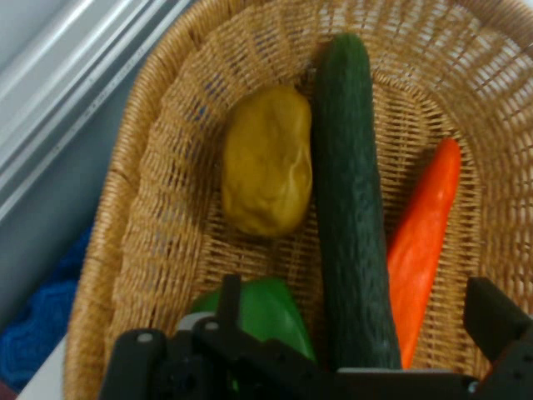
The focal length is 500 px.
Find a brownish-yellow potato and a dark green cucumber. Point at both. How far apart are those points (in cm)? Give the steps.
Brownish-yellow potato: at (264, 163), depth ~ 28.2 cm
Dark green cucumber: at (349, 209), depth ~ 26.4 cm
Offset in the image plane ~ 5.1 cm
Depth offset = 28.2 - 26.4 = 1.8 cm
Distance = sqrt(offset in the image plane**2 + depth offset**2) = sqrt(5.1**2 + 1.8**2) = 5.4 cm
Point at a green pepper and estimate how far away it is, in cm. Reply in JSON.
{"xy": [266, 312], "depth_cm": 24.7}
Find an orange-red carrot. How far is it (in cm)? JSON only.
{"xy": [425, 241], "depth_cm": 29.1}
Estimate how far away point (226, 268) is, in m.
0.32
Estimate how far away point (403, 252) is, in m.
0.29
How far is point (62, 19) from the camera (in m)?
0.44
